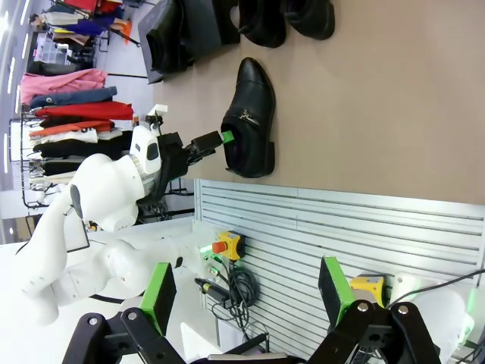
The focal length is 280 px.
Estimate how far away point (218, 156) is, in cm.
74.7
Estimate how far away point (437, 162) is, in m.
0.342
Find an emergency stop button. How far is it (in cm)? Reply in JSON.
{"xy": [222, 247], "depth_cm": 87.8}
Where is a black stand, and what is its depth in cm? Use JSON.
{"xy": [208, 30], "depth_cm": 61.3}
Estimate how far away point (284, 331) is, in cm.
80.7
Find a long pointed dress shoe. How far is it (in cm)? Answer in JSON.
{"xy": [248, 120], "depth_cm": 53.9}
